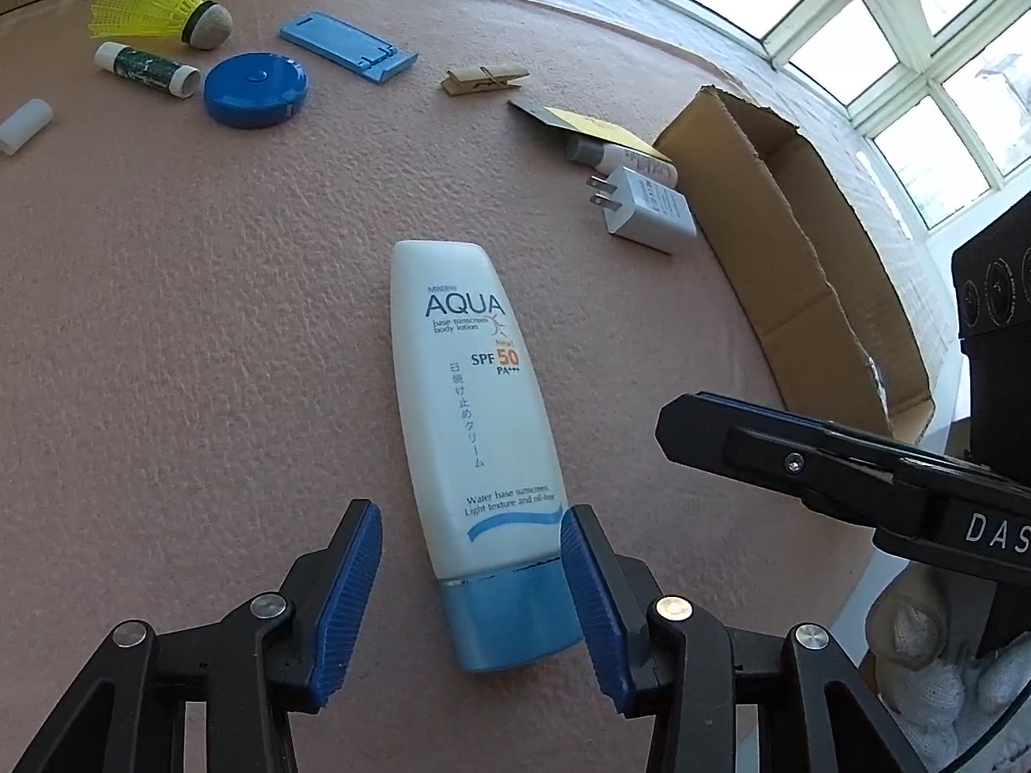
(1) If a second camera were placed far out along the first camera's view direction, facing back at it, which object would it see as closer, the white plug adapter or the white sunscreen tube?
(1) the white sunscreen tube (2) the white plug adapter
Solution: 2
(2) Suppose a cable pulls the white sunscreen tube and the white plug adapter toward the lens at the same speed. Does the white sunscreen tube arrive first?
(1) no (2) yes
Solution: 2
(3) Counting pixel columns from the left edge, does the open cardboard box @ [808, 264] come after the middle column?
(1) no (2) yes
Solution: 2
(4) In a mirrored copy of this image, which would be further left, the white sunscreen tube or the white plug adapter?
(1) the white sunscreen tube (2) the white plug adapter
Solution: 2
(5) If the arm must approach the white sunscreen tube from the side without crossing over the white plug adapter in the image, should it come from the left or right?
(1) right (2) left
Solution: 2
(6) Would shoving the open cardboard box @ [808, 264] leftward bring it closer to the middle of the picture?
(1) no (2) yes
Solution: 2
